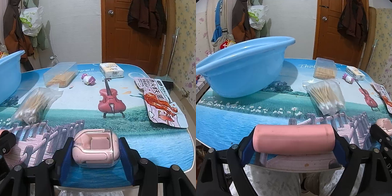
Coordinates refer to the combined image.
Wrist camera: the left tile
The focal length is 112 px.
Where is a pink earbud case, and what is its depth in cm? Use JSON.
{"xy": [94, 152], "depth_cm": 9.5}
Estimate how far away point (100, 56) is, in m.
1.473
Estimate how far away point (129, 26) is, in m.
1.115
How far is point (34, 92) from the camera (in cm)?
18.4
